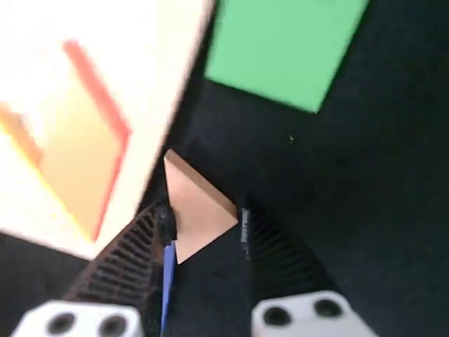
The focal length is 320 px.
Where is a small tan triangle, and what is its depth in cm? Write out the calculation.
Position in the image: (198, 208)
Edge pixels: (171, 206), (228, 198)
Span in the image = √((228 − 171)² + (206 − 198)²) = 58 px
Actual span ≈ 2.3 cm
Distance = focal length × actual span / span in the image = 320 × 2.3 / 58 = 12.7 cm
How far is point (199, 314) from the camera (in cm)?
16.8
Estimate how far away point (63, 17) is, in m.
0.096
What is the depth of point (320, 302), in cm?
7.8
